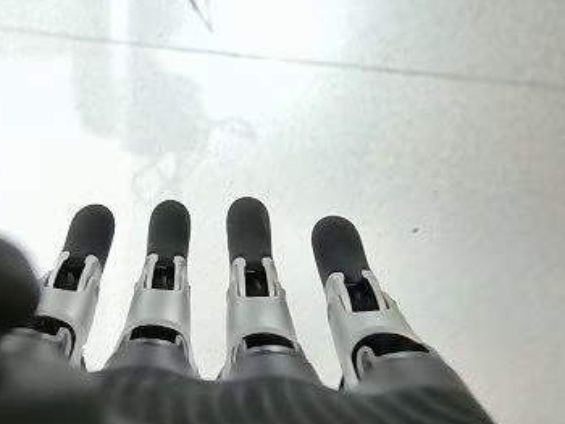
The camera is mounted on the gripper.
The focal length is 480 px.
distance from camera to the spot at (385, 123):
61 centimetres
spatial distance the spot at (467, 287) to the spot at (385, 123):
26 centimetres
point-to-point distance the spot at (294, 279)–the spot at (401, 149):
22 centimetres
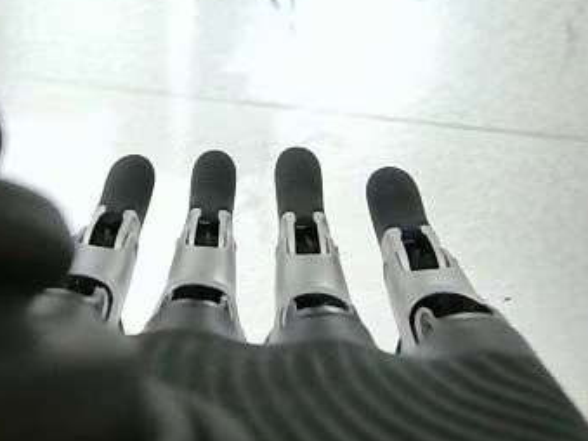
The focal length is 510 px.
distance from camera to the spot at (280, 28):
52 centimetres
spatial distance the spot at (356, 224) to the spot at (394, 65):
19 centimetres
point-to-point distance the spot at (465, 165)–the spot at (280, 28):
25 centimetres
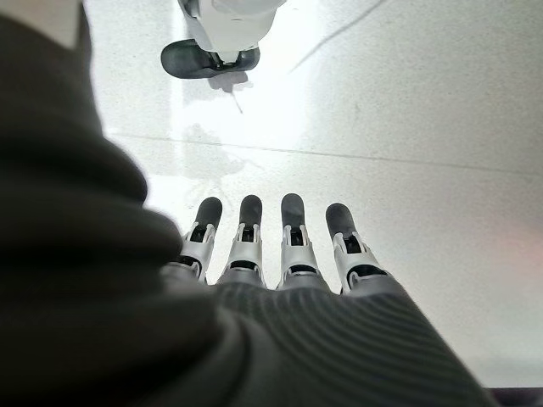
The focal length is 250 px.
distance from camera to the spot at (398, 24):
48 centimetres
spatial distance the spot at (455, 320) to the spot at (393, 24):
85 centimetres
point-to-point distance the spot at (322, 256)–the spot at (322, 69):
46 centimetres
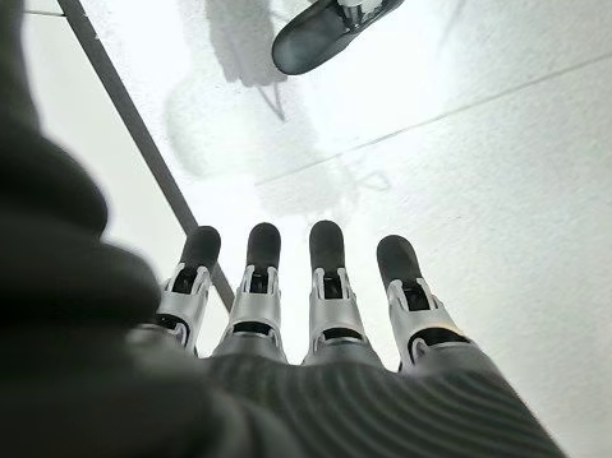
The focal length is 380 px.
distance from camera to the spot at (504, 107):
55 centimetres
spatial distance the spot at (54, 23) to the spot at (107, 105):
10 centimetres
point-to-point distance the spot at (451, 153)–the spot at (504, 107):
8 centimetres
